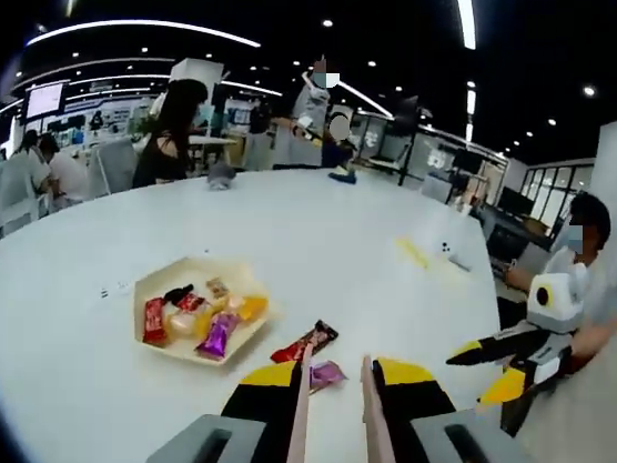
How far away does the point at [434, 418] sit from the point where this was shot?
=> 45mm
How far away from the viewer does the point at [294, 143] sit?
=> 1432mm
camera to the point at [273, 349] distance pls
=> 274mm
